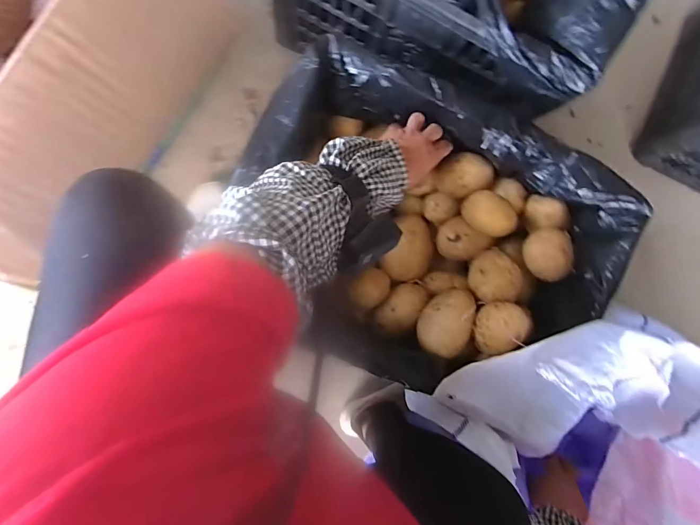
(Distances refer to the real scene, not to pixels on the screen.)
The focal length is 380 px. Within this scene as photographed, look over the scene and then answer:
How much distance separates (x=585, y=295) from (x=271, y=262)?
44.7cm

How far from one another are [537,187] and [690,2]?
76.7 centimetres

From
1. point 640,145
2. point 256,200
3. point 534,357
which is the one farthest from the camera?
point 640,145

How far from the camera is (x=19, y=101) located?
0.377 m

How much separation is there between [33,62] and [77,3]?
0.247 ft

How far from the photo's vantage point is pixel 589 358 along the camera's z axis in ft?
1.402

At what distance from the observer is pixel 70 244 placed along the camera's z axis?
318 millimetres

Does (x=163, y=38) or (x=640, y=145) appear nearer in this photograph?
(x=163, y=38)

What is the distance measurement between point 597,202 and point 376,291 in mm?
319

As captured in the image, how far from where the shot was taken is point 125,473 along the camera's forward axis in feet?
0.375

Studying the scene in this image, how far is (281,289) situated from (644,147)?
0.948m

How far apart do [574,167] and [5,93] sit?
63.4 cm

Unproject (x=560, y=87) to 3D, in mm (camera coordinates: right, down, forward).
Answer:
(271, -226, 483)

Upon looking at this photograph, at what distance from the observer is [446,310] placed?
1.728 ft

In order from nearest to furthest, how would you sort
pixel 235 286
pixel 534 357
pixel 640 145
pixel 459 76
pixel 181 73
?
1. pixel 235 286
2. pixel 534 357
3. pixel 181 73
4. pixel 459 76
5. pixel 640 145

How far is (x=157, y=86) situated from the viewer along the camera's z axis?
0.464m

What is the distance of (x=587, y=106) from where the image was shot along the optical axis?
76.1cm

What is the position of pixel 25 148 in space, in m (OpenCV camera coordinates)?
(-0.344, -0.121, 0.398)

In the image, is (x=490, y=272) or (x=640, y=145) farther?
(x=640, y=145)

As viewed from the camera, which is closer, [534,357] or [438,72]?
[534,357]

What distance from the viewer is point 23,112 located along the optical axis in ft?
1.259

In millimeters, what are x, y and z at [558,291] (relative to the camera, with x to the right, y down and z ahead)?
(309, 44, 557)

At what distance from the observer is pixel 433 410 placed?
19.28 inches
